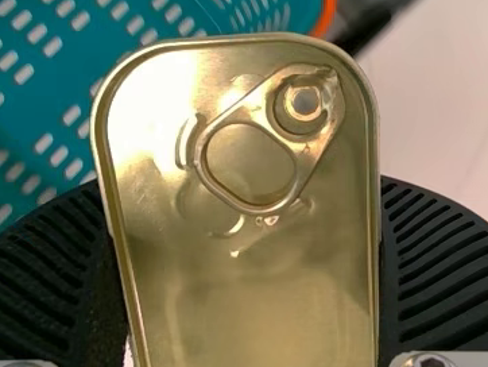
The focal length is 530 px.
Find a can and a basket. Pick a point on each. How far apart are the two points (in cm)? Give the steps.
Can: pixel (267, 359), depth ≈ 11.0 cm
Basket: pixel (11, 34), depth ≈ 49.2 cm
Offset across the image ≈ 31.1 cm
Depth offset = 49.2 − 11.0 = 38.2 cm
Distance = √(offset across the image² + depth offset²) = √(31.1² + 38.2²) = 49.3 cm
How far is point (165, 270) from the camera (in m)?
0.106
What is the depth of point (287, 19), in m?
0.418
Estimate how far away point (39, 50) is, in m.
0.500
